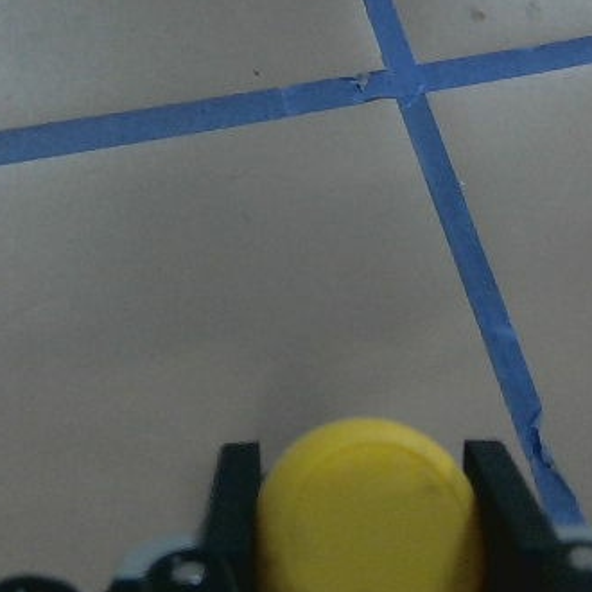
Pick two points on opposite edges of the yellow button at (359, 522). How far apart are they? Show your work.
True size ≈ 3.6 cm
Endpoints: (257, 522), (476, 522)
Size in pixels = 476 − 257 = 219 px
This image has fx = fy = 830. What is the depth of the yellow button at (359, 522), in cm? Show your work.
Depth = focal length × true size ÷ size in pixels = 830 × 3.6 ÷ 219 = 13.6 cm
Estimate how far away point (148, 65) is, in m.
0.25
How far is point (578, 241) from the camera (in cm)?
25.3
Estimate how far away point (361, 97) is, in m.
0.26
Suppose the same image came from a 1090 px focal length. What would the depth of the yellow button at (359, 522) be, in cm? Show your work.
Depth = focal length × true size ÷ size in pixels = 1090 × 3.6 ÷ 219 = 17.9 cm
